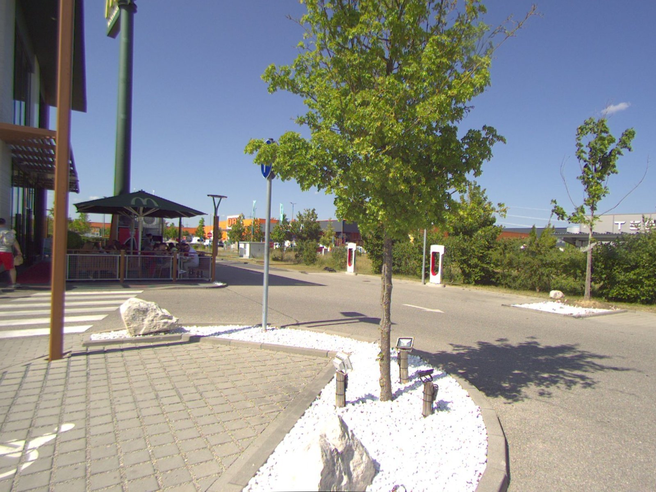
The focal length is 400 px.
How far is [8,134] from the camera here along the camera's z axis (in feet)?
35.9

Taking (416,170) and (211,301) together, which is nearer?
(416,170)

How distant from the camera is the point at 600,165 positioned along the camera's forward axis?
13.9 meters

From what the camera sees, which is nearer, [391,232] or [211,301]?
[391,232]

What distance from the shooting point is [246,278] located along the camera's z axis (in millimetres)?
16341

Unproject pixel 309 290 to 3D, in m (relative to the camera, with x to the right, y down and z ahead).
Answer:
(-0.60, 1.37, 12.83)

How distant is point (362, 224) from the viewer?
3.73 m

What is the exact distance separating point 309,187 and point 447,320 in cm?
568

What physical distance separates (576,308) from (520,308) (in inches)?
61.1

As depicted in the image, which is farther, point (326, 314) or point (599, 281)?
point (599, 281)

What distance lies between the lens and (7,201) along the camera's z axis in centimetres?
1360

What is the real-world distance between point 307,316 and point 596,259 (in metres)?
12.4

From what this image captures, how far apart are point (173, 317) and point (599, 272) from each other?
1471 cm

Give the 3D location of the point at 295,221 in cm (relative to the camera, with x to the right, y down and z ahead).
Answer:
(-355, -260, 4465)

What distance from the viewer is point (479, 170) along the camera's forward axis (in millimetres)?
3926

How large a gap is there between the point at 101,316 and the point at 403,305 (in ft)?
22.3

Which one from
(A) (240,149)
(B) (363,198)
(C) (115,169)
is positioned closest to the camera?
(B) (363,198)

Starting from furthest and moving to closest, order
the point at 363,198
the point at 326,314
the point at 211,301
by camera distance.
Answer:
the point at 211,301, the point at 326,314, the point at 363,198

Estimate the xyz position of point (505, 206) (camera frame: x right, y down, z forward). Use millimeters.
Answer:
(1440, -312, 3293)

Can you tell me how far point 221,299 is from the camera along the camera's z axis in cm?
1001

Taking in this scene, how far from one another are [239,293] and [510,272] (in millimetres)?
12669

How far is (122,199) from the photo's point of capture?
13164 millimetres

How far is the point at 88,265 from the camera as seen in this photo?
12408 millimetres
